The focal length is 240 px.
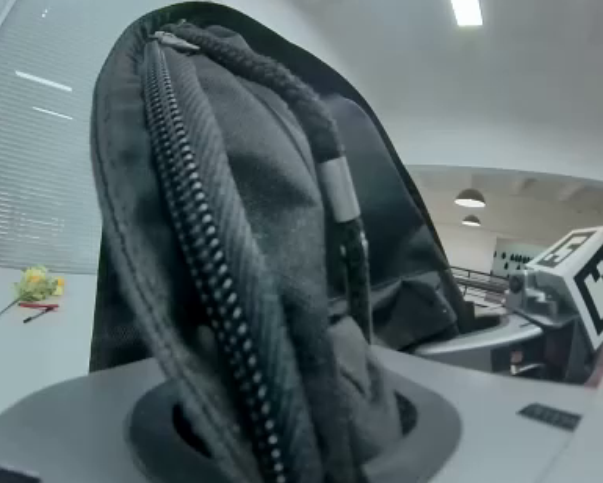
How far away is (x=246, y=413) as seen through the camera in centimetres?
6.0

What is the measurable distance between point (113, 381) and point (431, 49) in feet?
9.824

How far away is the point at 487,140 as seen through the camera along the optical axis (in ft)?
6.516

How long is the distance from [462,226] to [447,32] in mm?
4861

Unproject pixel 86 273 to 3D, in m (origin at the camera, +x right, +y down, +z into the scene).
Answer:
(-0.981, 0.166, 0.846)

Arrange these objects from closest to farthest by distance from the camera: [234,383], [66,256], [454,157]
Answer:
[234,383], [66,256], [454,157]

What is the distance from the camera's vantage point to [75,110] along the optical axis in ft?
2.170

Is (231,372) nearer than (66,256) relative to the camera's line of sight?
Yes

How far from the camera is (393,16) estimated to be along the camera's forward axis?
1571 mm

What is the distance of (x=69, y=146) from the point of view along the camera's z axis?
2.254ft

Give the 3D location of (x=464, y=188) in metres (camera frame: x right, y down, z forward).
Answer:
(2.708, -0.829, 3.463)

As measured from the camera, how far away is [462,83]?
77.83 inches

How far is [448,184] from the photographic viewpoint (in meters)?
3.378

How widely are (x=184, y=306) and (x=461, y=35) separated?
290.5cm

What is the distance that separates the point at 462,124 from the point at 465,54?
0.739 metres

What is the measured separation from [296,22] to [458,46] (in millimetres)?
1610

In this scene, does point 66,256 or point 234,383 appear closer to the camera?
point 234,383

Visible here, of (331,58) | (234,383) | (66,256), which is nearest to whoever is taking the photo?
(234,383)

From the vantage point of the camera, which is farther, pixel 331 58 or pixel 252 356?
pixel 331 58

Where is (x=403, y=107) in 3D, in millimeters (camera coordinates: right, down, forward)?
(1250, -1593, 2491)

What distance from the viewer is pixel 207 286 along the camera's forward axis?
6.7 centimetres

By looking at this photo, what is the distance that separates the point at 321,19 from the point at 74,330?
2742 millimetres

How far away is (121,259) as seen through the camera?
6.6cm
